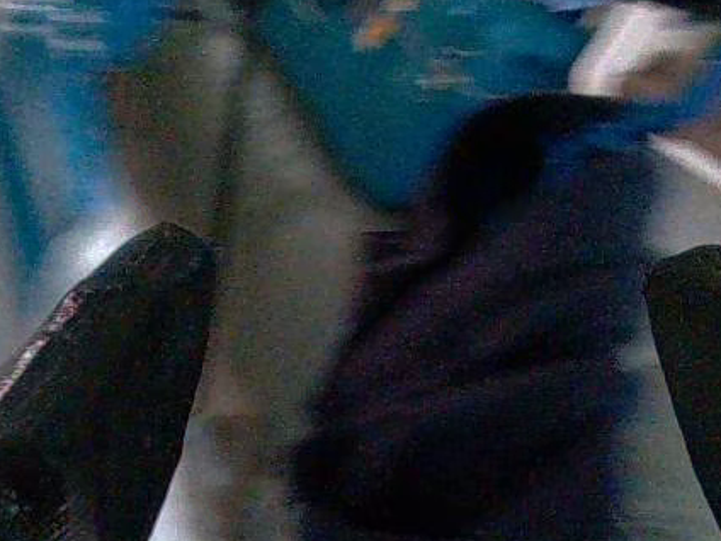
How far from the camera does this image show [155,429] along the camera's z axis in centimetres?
8.1

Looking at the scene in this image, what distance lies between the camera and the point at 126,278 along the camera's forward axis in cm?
8.2

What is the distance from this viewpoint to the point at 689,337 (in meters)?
0.096

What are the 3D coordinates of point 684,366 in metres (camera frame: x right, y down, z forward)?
(0.045, 0.013, 0.097)

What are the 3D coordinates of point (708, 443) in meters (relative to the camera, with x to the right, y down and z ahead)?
(0.045, 0.023, 0.091)

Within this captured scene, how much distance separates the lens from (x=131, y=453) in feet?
0.247

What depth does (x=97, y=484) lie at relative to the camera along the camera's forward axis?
0.069 meters

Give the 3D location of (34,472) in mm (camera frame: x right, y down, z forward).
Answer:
(-28, 17, 61)

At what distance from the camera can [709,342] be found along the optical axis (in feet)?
0.294

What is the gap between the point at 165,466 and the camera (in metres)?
0.088

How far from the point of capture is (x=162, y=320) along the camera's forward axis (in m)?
0.080

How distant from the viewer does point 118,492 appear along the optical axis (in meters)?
0.074
